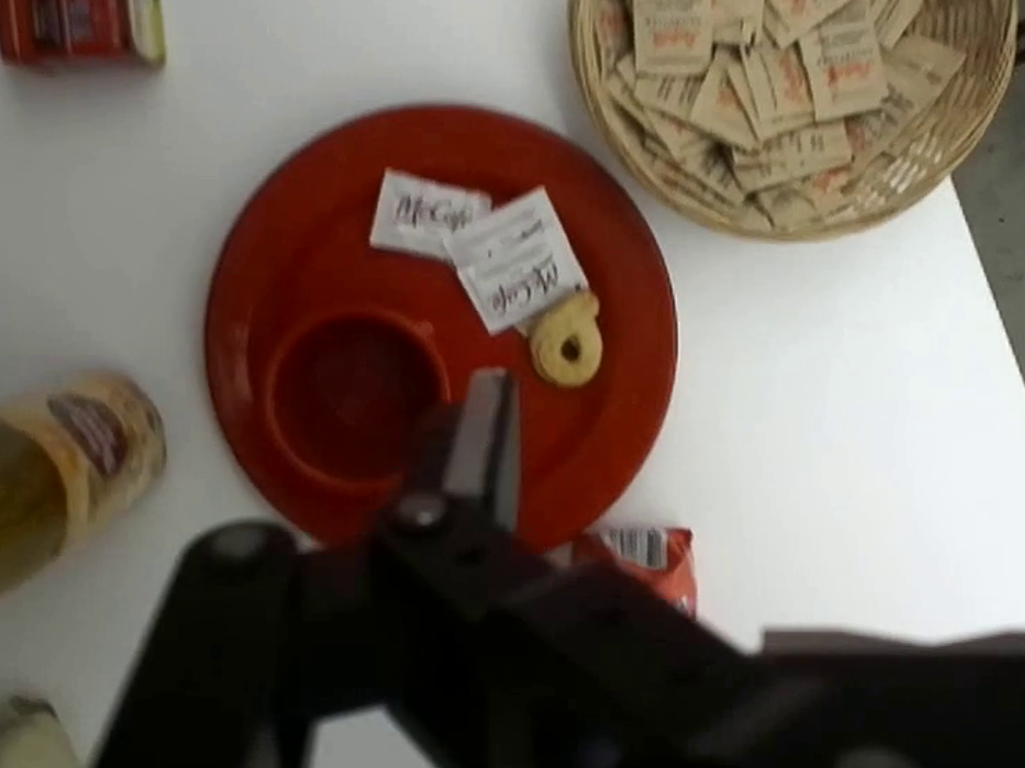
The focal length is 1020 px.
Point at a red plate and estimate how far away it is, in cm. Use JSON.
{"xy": [350, 308], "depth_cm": 51.1}
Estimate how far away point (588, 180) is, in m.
0.59
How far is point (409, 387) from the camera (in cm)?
56.7
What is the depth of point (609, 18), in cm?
55.4
